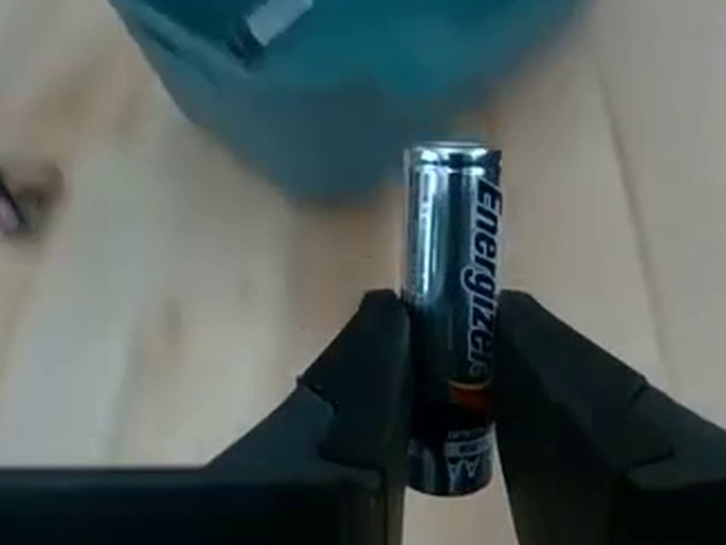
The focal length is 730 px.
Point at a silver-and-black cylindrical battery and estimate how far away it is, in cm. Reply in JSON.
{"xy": [449, 312], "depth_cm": 9.3}
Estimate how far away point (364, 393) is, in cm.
7.2
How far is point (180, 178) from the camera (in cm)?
29.0
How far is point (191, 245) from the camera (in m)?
0.269
